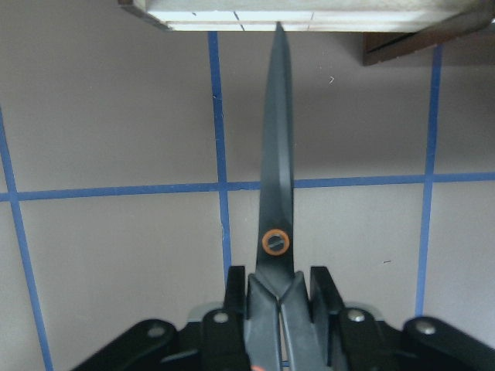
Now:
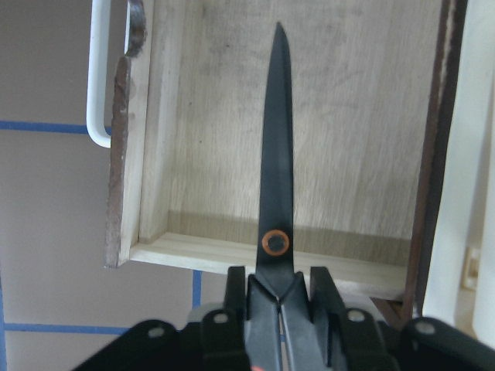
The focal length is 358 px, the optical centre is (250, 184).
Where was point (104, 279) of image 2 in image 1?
[115, 116]
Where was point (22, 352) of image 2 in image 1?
[38, 203]
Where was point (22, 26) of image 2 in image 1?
out of view
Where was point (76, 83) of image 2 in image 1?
out of view
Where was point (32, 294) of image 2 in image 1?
[41, 139]
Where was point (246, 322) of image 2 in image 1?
moved
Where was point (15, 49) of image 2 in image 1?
out of view
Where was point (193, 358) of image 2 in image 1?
on the gripper
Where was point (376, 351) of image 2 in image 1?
on the gripper
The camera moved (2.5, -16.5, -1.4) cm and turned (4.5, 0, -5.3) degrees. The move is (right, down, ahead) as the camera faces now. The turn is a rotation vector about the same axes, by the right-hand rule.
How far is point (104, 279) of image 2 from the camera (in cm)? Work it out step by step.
In image 1: (115, 116)
Lens distortion: small
With the camera's turn undone = (115, 116) rotated by (-4.5, 0, 5.3) degrees = (122, 133)
Parallax in y = 133 - 279 = -146 px
Pixels from centre = 133 - 184 = -51 px
Depth = (focal length · move down - pixels from centre · move ahead) / parallax = (358 · (-16.5) - (-51) · (-1.4)) / (-146) = (-5907 - 71.4) / (-146) = -5978.4 / (-146) = 40.9 cm
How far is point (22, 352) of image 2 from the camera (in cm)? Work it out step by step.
In image 1: (38, 203)
Lens distortion: small
With the camera's turn undone = (38, 203) rotated by (-4.5, 0, 5.3) degrees = (35, 211)
Parallax in y = 211 - 352 = -141 px
Pixels from centre = 211 - 184 = 27 px
Depth = (focal length · move down - pixels from centre · move ahead) / parallax = (358 · (-16.5) - 27 · (-1.4)) / (-141) = (-5907 - (-37.8)) / (-141) = -5869.2 / (-141) = 41.6 cm
